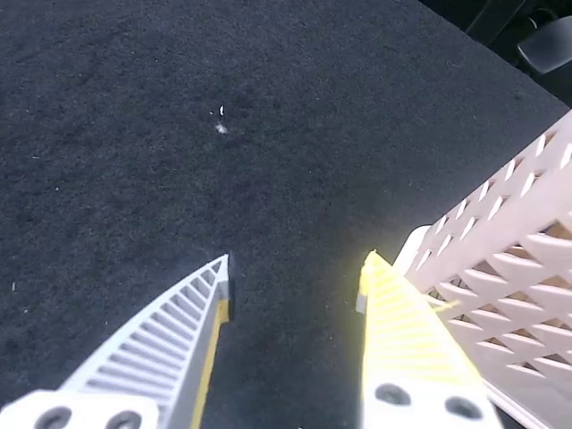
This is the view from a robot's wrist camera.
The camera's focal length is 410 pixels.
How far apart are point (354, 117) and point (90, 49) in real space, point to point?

About 6.5 in apart.

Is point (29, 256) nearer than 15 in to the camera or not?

yes

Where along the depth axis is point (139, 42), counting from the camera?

Depth: 9.8 in.

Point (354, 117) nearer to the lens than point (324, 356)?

no

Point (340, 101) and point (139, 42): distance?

Around 5.2 in.

